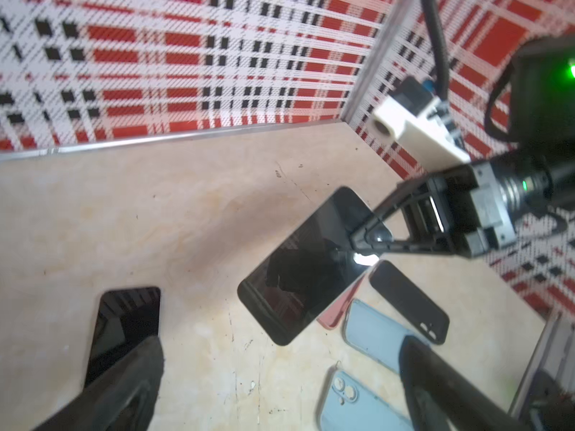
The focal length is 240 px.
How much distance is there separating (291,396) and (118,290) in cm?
26.6

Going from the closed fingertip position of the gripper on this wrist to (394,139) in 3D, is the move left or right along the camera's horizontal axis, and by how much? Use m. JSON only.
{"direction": "right", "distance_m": 0.101}

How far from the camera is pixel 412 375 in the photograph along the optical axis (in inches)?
3.32

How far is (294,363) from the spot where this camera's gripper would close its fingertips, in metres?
0.282

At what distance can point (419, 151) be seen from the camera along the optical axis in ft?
0.731

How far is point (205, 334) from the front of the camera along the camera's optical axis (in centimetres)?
32.6

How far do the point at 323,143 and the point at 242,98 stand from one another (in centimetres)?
25.2

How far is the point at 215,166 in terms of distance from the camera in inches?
20.47

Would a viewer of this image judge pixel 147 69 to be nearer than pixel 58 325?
No

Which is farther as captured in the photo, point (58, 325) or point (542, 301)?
point (542, 301)

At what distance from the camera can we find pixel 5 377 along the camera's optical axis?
24.7cm

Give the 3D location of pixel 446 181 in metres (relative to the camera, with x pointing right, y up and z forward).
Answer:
(0.127, 0.025, 0.199)

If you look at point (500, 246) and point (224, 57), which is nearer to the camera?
point (500, 246)

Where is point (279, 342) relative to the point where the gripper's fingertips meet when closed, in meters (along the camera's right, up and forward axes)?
(-0.004, -0.057, 0.124)

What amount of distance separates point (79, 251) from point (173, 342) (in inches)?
7.29

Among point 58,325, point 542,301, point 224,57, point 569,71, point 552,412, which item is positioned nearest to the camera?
point 569,71

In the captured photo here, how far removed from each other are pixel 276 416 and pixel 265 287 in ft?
0.595

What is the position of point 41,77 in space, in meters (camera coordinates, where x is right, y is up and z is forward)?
(-0.397, 0.208, 0.379)

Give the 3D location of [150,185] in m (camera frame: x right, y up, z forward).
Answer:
(-0.253, 0.052, 0.441)

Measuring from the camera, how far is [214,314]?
0.344 meters

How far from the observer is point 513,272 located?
0.627 m

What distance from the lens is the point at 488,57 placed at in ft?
1.829

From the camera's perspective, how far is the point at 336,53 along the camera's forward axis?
0.679 meters

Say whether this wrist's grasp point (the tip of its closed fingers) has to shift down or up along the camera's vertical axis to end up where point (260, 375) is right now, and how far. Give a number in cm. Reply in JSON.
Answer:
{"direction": "down", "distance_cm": 14.5}

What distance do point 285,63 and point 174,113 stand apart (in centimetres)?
30.1

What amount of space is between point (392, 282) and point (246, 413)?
32.5 centimetres

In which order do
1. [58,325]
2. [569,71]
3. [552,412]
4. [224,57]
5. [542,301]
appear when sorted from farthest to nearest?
1. [542,301]
2. [224,57]
3. [552,412]
4. [58,325]
5. [569,71]
